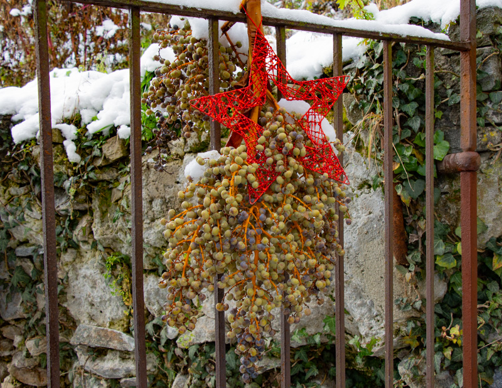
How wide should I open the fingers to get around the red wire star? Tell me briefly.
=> Roughly 21.3 centimeters.
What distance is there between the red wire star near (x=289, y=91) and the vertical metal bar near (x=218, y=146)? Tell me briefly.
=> That's roughly 14.2 centimeters.
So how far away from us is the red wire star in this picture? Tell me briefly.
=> Maybe 73.6 centimeters.
